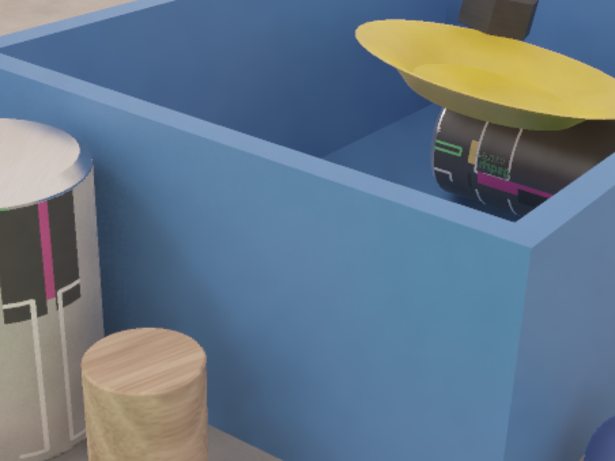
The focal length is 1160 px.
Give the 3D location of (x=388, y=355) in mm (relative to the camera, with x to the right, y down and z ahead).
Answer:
(27, 41, 381)

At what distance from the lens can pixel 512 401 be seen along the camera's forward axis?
357 mm

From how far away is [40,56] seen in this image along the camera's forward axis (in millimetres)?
494

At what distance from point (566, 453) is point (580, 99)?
0.724 ft

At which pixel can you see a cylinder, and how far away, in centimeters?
(147, 429), 37.3 centimeters

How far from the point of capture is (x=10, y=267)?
0.387 metres

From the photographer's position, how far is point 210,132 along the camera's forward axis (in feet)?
1.323

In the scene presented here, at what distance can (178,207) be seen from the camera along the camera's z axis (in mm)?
419

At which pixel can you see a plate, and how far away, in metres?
(497,76), 0.600 metres

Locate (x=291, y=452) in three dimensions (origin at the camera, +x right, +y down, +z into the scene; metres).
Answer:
(-0.006, 0.082, 0.428)

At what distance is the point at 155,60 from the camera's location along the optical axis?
0.550 meters

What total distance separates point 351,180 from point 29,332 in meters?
0.123

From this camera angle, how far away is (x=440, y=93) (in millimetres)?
529

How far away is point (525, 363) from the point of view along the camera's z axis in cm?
35.7
